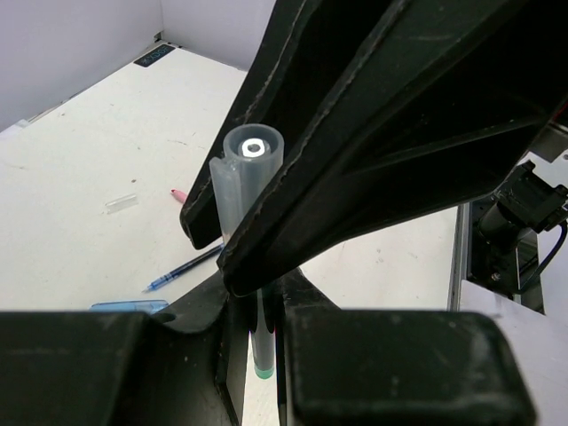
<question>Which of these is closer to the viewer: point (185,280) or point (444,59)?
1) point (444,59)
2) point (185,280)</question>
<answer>1</answer>
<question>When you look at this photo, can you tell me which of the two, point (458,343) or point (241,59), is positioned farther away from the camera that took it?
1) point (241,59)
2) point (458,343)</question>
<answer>1</answer>
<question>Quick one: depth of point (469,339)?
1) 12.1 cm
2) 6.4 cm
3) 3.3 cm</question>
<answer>3</answer>
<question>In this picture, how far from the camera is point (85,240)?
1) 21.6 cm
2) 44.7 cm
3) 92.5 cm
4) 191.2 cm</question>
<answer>2</answer>
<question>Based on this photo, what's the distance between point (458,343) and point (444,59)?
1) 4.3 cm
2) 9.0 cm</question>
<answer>1</answer>
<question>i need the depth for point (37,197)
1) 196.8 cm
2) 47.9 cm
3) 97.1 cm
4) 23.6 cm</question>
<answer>2</answer>
